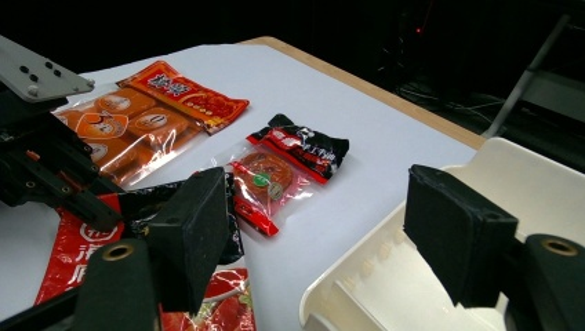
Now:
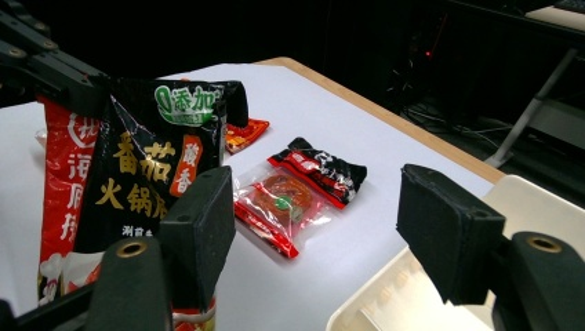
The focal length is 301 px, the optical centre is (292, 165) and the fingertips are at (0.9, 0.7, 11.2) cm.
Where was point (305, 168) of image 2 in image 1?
[286, 145]
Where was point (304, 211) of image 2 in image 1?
[284, 188]
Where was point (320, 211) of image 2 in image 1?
[301, 187]
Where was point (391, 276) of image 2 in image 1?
[373, 248]
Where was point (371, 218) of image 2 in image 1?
[355, 191]
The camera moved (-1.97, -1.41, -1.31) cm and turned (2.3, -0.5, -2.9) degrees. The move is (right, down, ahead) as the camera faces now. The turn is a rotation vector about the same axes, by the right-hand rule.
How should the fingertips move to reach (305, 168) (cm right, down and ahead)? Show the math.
Match in image 1: (286, 145)
Lens distortion: small
Corrected for the turn = (286, 145) rotated by (-2.3, 0.5, 2.9) degrees = (289, 157)
Shift in x = 289 - 305 = -16 px
Pixels from centre = 289 - 292 = -3 px
Depth = (focal length * move right - pixels from centre * move ahead) / shift = (301 * (-1.97) - (-3) * (-1.31)) / (-16) = (-592.97 - 3.93) / (-16) = -596.9 / (-16) = 37.3 cm
Right of the camera = (x - centre x) * depth / focal length = (305 - 292) * 37.3 / 301 = 1.6 cm
Down from the camera = (y - centre y) * depth / focal length = (168 - 165) * 37.3 / 301 = 0.4 cm
Offset = (right, down, depth) - fingertips = (1.6, 0.4, 37.3) - (0.9, 0.7, 11.2) = (0.7, -0.3, 26.1) cm
Between the fingers? no
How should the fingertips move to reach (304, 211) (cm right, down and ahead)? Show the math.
Match in image 1: (284, 188)
Lens distortion: small
Corrected for the turn = (284, 188) rotated by (-2.3, 0.5, 2.9) degrees = (285, 200)
Shift in x = 285 - 304 = -19 px
Pixels from centre = 285 - 292 = -7 px
Depth = (focal length * move right - pixels from centre * move ahead) / shift = (301 * (-1.97) - (-7) * (-1.31)) / (-19) = (-592.97 - 9.17) / (-19) = -602.14 / (-19) = 31.7 cm
Right of the camera = (x - centre x) * depth / focal length = (304 - 292) * 31.7 / 301 = 1.3 cm
Down from the camera = (y - centre y) * depth / focal length = (211 - 165) * 31.7 / 301 = 4.8 cm
Offset = (right, down, depth) - fingertips = (1.3, 4.8, 31.7) - (0.9, 0.7, 11.2) = (0.4, 4.1, 20.5) cm
Between the fingers? no
